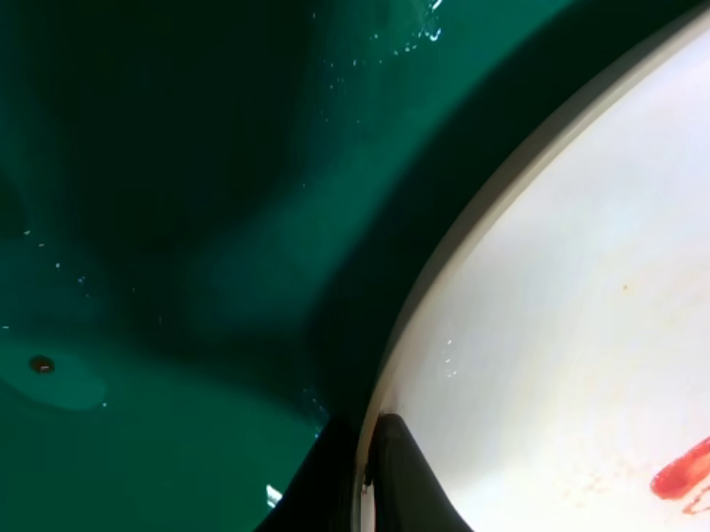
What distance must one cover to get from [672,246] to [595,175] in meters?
0.026

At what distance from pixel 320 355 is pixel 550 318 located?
47 millimetres

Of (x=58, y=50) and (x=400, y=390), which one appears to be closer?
(x=58, y=50)

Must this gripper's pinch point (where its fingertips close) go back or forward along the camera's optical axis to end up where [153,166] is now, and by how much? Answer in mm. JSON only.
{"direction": "back", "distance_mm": 24}

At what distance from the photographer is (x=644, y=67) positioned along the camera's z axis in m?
0.073

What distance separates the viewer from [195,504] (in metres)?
0.108

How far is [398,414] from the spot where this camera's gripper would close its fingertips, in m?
0.010

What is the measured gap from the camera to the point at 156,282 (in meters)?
0.080

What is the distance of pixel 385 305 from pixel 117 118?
0.172 ft

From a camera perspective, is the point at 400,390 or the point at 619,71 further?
the point at 400,390

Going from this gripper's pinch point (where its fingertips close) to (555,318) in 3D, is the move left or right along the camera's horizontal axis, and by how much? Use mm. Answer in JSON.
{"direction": "right", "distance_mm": 39}

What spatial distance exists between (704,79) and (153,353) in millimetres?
104

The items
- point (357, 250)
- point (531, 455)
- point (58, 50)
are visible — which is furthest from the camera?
point (531, 455)

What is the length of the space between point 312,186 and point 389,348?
0.116 feet

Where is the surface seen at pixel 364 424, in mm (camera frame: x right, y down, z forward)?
(2, 33, 98)

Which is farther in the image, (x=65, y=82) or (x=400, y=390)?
(x=400, y=390)

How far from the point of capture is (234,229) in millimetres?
78

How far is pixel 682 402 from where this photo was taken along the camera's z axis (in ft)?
0.376

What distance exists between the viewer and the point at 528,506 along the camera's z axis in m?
0.122

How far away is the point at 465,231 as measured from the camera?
0.084 metres

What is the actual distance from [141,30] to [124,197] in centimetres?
2.4

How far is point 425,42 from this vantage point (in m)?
0.068

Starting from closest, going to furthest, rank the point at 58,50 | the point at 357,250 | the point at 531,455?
the point at 58,50
the point at 357,250
the point at 531,455

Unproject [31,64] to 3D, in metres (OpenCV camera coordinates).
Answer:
(-0.042, -0.026, 0.063)

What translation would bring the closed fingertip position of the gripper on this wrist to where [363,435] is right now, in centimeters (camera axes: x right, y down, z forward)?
(0.1, 0.0, 0.2)

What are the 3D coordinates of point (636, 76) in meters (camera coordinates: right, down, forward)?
(0.044, -0.030, 0.074)

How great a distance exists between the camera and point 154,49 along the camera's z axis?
64 mm
